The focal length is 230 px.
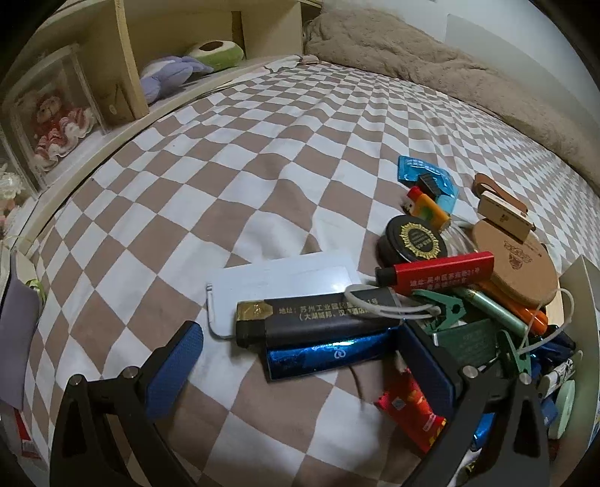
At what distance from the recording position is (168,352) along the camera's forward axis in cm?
7.7

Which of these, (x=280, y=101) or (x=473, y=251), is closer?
(x=473, y=251)

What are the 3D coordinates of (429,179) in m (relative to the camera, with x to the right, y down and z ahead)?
(0.120, -0.068, 0.176)

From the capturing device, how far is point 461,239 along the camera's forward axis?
144 millimetres

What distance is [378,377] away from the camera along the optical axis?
0.328 ft

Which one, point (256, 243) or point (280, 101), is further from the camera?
point (280, 101)

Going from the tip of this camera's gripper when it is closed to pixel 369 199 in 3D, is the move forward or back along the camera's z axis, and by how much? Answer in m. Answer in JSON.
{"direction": "forward", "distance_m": 0.055}

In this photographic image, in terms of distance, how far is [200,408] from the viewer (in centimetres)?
8.7

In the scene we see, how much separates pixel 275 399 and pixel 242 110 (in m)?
0.365

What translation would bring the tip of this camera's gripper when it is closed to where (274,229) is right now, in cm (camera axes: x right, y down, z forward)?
(-1.5, -5.1, 2.1)

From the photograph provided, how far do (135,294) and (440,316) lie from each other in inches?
7.33

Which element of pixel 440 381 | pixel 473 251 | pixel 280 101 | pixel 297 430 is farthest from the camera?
pixel 280 101

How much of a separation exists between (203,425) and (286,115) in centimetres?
35.1

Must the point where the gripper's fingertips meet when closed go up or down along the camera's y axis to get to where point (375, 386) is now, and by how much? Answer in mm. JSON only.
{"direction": "down", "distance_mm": 32}

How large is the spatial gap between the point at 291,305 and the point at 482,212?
0.184 metres

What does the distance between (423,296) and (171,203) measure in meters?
0.195

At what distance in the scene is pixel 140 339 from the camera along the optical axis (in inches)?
4.08

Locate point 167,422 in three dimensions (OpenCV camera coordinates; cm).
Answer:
(-6.6, 8.6, 7.9)

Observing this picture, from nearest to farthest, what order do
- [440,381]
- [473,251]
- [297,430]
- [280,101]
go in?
[440,381] < [297,430] < [473,251] < [280,101]

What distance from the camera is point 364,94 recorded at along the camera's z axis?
1.274 ft

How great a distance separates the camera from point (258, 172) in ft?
0.635

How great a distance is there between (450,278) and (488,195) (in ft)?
0.366

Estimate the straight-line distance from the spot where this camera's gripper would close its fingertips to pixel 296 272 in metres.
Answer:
0.024

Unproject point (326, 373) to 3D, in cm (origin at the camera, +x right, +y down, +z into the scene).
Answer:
(1.4, 5.9, 10.2)

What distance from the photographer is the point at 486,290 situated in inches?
4.35

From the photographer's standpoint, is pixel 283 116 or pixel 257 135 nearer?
pixel 257 135

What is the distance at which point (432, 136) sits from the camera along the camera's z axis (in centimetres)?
29.1
